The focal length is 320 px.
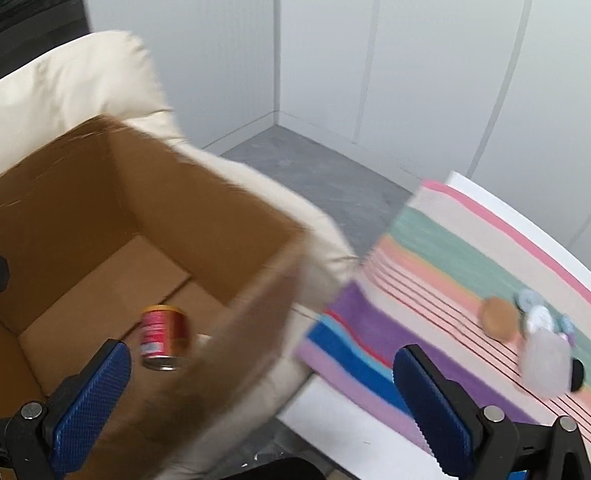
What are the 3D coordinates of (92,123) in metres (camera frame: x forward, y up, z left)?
(0.294, 0.140, 0.231)

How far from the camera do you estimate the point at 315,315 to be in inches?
14.68

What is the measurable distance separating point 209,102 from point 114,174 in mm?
847

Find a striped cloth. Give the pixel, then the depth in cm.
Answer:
[489,310], 36.1 cm

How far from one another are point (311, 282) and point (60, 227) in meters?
0.331

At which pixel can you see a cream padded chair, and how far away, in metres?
(18, 105), 0.305 metres

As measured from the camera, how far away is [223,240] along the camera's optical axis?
11.23 inches

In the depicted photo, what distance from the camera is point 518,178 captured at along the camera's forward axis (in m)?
0.854

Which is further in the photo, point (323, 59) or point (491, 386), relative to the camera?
point (323, 59)

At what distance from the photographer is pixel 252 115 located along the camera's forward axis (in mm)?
1316

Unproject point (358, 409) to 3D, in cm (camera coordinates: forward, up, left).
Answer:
(29.0, -17.4, -6.9)

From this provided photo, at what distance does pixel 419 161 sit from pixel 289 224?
105.6cm

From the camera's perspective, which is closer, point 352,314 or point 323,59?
point 352,314

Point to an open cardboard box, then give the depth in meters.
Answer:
[18,217], 0.264 meters

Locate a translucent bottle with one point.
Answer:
[543, 360]

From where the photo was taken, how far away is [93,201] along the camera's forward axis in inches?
14.05

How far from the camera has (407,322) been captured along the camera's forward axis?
0.358 meters

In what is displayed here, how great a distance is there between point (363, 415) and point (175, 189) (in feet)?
0.981

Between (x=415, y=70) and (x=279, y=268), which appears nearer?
(x=279, y=268)

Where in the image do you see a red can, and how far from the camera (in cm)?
(163, 337), 30.6 cm

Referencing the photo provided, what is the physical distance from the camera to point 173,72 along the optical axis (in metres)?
0.883

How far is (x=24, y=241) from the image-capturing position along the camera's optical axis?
0.928 feet
